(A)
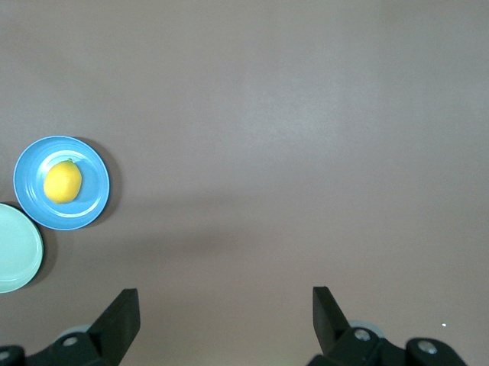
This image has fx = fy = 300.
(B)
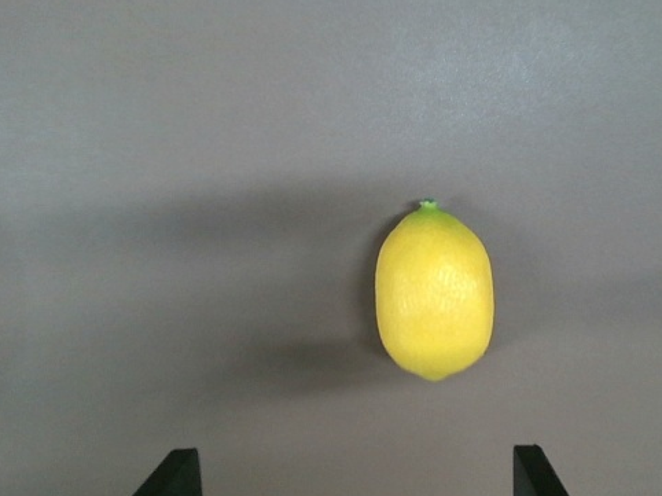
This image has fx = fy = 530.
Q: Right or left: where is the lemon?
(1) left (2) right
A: (2)
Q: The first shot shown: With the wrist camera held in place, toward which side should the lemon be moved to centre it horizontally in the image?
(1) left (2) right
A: (2)
